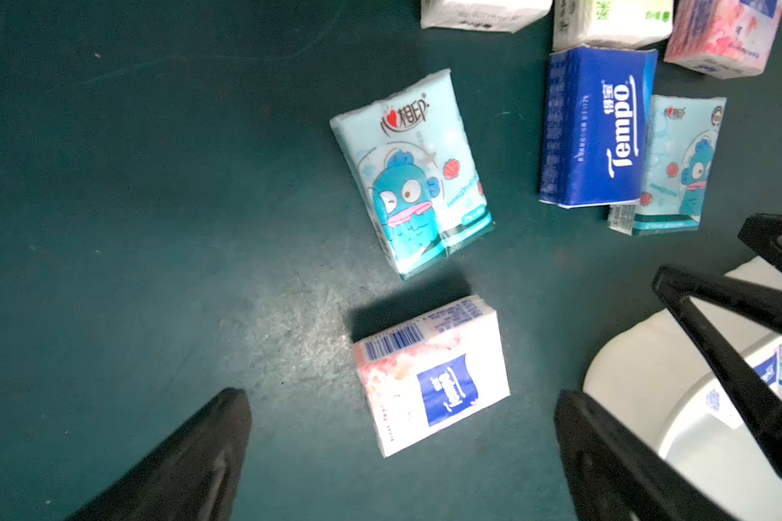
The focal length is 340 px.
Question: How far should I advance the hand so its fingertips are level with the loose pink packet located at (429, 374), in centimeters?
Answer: 5.1cm

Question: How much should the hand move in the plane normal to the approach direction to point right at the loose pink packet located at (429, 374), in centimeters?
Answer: right by 1.2cm / down by 4.6cm

